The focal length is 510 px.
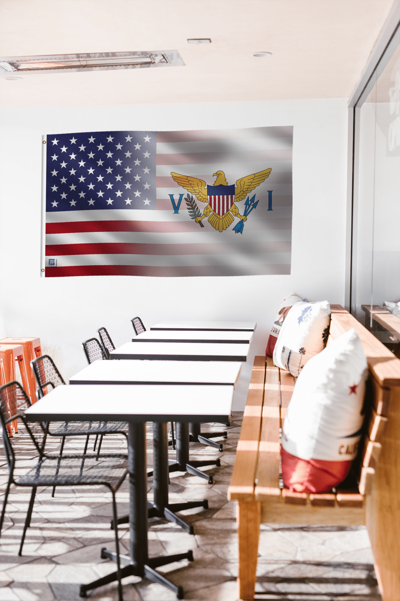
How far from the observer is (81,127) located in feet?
17.6

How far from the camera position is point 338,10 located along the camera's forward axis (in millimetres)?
3182

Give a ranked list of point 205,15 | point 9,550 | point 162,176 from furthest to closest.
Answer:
point 162,176 > point 205,15 > point 9,550

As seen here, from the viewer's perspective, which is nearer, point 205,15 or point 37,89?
point 205,15

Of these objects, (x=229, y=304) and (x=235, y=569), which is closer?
(x=235, y=569)

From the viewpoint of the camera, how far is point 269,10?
3180 millimetres

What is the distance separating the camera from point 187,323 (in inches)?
198

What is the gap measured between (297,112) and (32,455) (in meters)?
3.97

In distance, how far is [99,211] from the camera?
5.39 meters

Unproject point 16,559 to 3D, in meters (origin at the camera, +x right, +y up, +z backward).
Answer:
(-0.93, -1.31, -2.60)

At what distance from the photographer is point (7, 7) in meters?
3.12

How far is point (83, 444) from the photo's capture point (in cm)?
430

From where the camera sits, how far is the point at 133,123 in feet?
17.4

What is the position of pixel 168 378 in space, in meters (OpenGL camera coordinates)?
(-0.17, -0.43, -2.80)

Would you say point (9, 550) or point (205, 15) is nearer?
point (9, 550)

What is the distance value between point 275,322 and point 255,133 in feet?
6.25

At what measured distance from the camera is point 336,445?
83.8 inches

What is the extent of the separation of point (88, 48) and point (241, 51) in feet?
3.71

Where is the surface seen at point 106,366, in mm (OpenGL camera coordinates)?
(-580, -409, -3186)

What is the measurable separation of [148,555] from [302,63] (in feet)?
12.1

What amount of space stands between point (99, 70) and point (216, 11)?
1.35 m

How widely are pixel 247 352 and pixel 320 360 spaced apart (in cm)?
130

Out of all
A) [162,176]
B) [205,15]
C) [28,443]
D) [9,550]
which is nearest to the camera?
[9,550]
